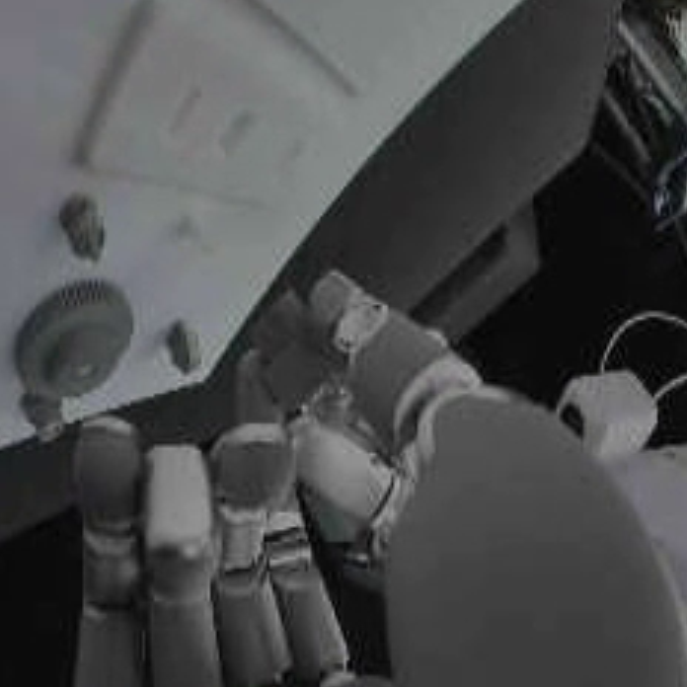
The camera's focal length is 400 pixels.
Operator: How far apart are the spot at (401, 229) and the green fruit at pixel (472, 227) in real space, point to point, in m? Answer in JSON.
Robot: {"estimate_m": null}
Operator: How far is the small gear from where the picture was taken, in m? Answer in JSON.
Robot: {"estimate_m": 0.157}
